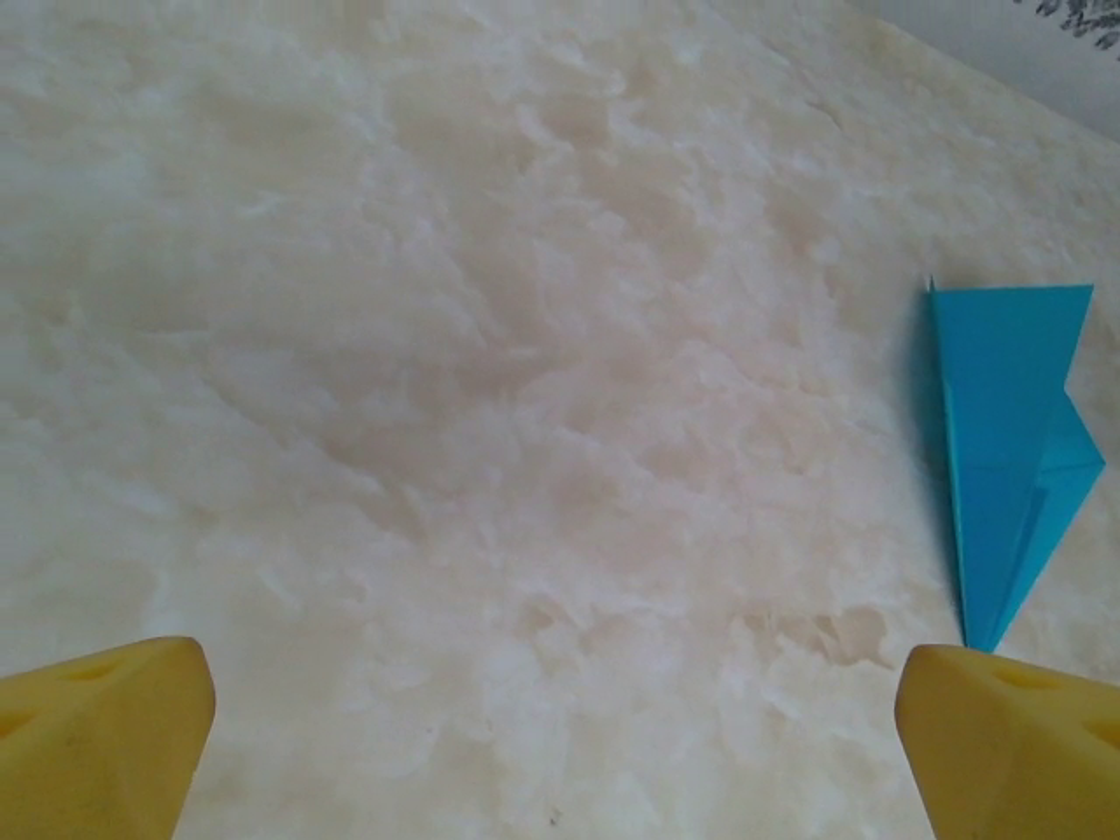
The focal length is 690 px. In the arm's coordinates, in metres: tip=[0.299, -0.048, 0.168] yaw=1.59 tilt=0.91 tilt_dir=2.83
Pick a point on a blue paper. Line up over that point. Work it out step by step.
Blue paper: at (1024, 455)
Spot straight below the gripper: (374, 691)
Offset right in the image: about 0.290 m
Offset up in the image: about 0.107 m
Image right, in the arm's axes = (cos(yaw), sin(yaw)) = (cos(1.59), sin(1.59)) = (-0.019, 1.000)
Image up, in the arm's axes = (-sin(yaw), cos(yaw)) = (-1.000, -0.019)
Move = offset right * image right + offset up * image up = 0.290 * (-0.019, 1.000) + 0.107 * (-1.000, -0.019) = (-0.113, 0.288) m
Goal = tip + move = (0.299, -0.048) + (-0.113, 0.288) = (0.186, 0.240) m
Distance to move = sqrt((-0.113)^2 + 0.288^2) = 0.309 m
Already lined up (within 0.02 m)? 0.309 >= 0.02, so no
